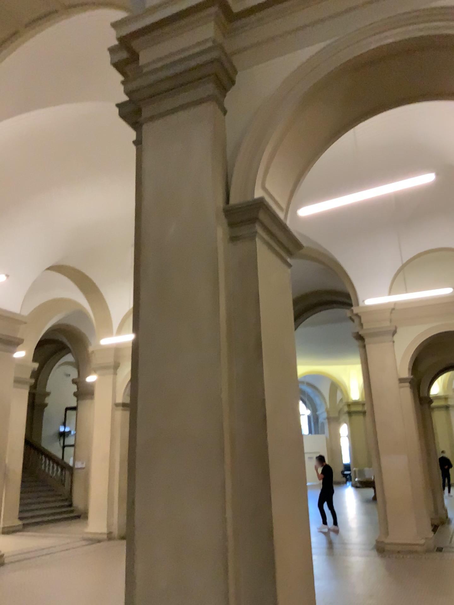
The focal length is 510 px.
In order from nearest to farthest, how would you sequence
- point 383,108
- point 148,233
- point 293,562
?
point 293,562 < point 148,233 < point 383,108

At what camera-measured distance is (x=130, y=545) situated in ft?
8.83

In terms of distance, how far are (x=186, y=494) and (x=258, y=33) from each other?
9.69 ft

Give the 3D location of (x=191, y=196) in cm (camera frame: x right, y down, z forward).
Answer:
(-21, -61, 310)

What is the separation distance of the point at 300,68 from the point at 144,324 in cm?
186

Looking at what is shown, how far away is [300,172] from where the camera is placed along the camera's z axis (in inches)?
150

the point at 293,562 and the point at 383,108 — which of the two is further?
the point at 383,108

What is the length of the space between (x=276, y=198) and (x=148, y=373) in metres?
1.48

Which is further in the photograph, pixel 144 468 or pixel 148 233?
pixel 148 233

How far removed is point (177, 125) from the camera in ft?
10.9

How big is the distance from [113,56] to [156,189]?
1.23m

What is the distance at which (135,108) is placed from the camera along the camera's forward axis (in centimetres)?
362

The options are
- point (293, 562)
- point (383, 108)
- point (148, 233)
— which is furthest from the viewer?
point (383, 108)

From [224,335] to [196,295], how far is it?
0.28m

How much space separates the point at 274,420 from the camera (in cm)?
275

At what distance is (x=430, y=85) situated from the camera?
11.0 ft

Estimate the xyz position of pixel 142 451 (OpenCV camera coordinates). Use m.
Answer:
(-0.46, 0.86, 2.80)

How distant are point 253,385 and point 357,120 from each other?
6.80 feet

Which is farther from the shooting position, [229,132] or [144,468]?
[229,132]

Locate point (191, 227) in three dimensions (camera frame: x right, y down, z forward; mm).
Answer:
(-207, -415, 3039)

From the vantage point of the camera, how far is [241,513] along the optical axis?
2.61 m

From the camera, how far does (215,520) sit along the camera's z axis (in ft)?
8.31

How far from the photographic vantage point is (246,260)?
3.10 m
